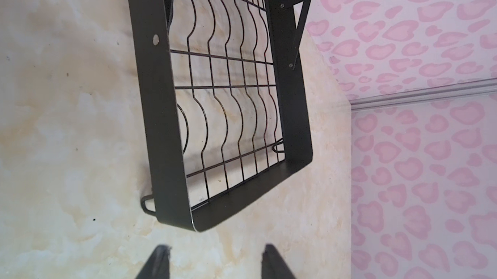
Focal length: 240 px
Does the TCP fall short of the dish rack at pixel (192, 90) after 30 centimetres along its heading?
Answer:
Nope.
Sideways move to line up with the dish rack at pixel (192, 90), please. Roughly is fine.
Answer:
Left 3 centimetres.
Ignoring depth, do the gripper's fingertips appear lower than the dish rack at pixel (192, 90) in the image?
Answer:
Yep.
